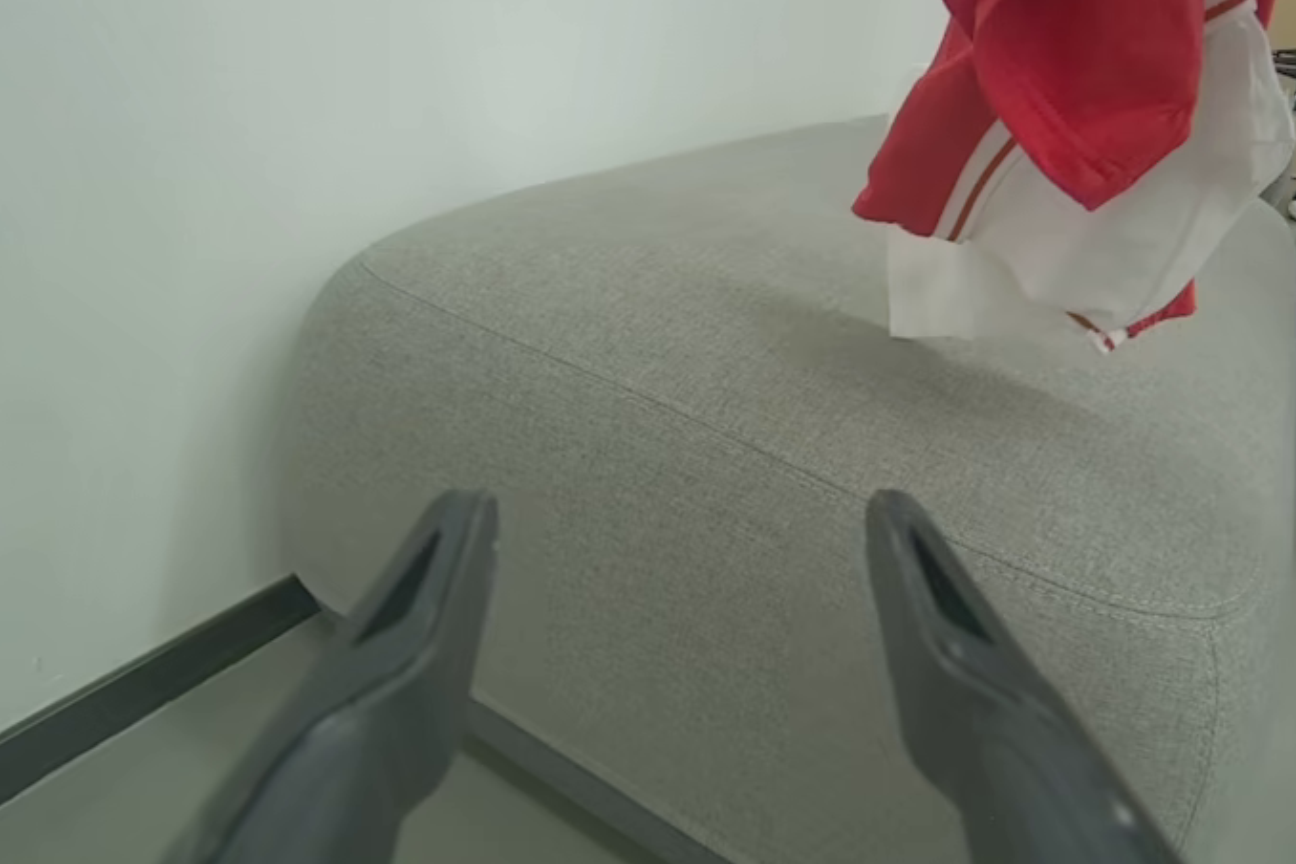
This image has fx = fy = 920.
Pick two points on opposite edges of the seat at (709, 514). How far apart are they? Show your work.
True span ≈ 54.9 cm
Opposite edges: (270, 417), (1278, 640)
Apparent span = √((1278 - 270)² + (640 - 417)²) = 1032 px
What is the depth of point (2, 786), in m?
0.530
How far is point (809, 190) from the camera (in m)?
0.659
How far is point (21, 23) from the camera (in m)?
0.390
